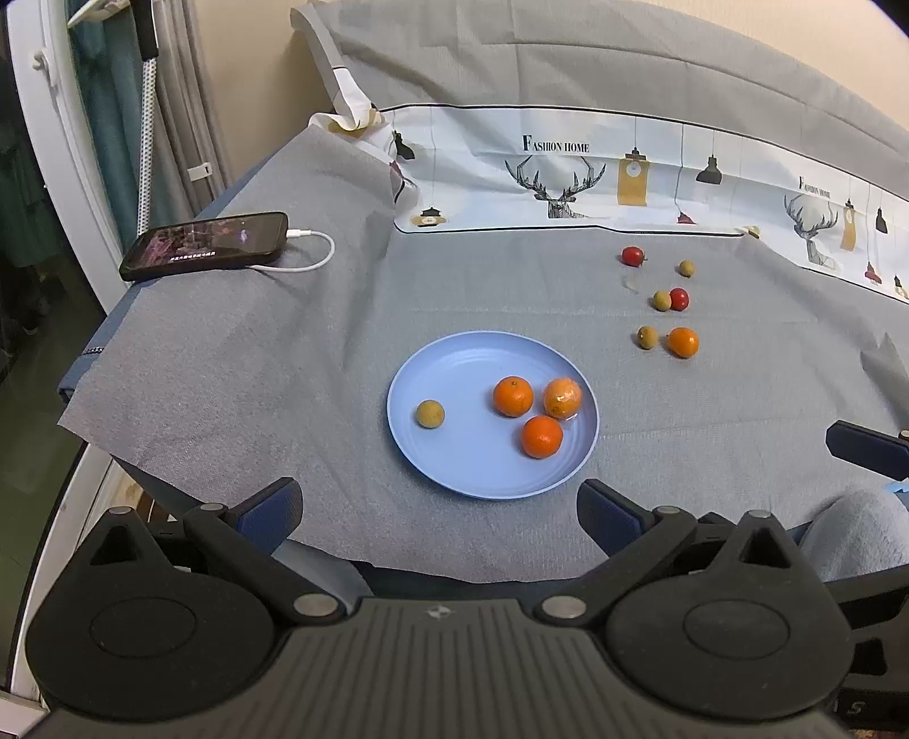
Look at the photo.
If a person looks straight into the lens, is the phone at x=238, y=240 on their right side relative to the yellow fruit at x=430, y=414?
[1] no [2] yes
2
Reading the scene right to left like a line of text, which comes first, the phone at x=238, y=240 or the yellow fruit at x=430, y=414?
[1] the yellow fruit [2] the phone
1
